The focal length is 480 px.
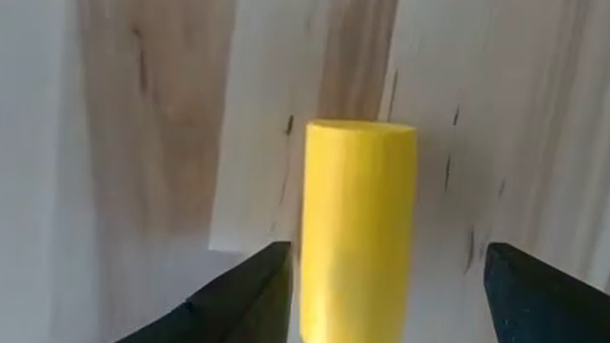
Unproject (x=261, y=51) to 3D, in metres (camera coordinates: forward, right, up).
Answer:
(0.139, -0.012, 0.034)

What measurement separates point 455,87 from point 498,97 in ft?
0.05

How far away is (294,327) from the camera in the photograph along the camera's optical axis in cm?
15.5

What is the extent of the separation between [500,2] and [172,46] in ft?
0.31

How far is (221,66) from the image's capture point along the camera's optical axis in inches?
5.50

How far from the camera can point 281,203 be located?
0.483 ft

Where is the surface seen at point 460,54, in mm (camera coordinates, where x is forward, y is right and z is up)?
(140, 46, 35)

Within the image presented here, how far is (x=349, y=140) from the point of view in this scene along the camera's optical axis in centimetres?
11.7

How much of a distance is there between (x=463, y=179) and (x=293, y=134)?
54 mm

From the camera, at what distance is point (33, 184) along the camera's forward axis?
14.5 cm

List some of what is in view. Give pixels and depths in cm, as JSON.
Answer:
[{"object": "yellow block", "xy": [357, 234], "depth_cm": 12.0}]

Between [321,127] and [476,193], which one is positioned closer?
[321,127]

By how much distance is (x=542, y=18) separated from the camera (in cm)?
13.9

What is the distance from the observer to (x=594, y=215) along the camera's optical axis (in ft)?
0.49

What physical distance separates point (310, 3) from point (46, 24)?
2.79 inches

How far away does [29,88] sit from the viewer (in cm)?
14.0
